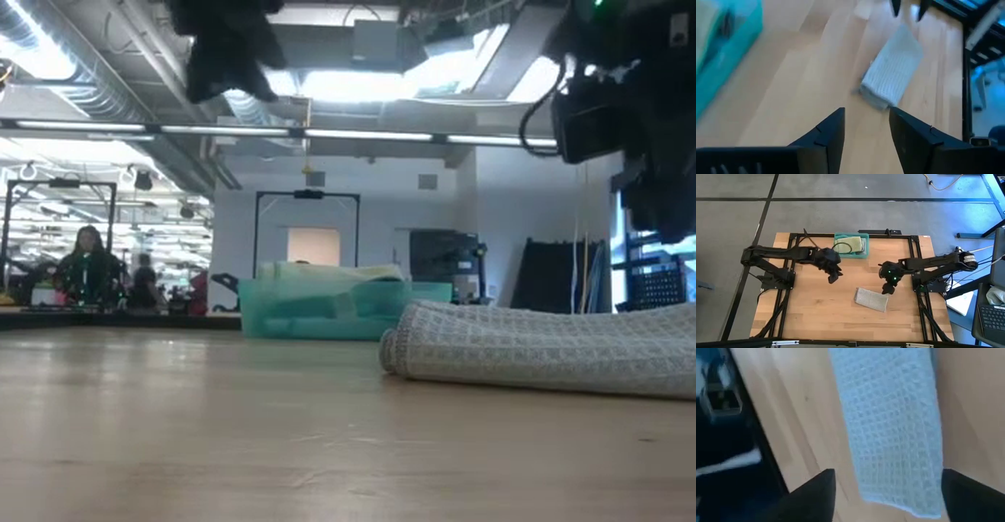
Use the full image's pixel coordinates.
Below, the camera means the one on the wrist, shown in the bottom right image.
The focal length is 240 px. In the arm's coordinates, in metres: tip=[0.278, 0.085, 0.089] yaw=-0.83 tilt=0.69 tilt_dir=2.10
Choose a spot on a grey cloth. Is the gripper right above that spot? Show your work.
Grey cloth: pixel (889, 413)
Where the gripper would land: (964, 443)
Error right in the image ≈ -0.051 m
Error up in the image ≈ 0.022 m
Image right, in the arm's axes = (cos(yaw), sin(yaw)) = (cos(-0.83), sin(-0.83)) = (0.675, -0.738)
Image up, in the arm's axes = (-sin(yaw), cos(yaw)) = (0.738, 0.675)
Move = error right * image right + error up * image up = -0.051 * (0.675, -0.738) + 0.022 * (0.738, 0.675) = (-0.018, 0.052) m
Target = tip + move = (0.278, 0.085) + (-0.018, 0.052) = (0.260, 0.137) m
Length of the move = sqrt((-0.018)^2 + 0.052^2) = 0.055 m
Lined up (within 0.02 m)? 0.055 >= 0.02, so no
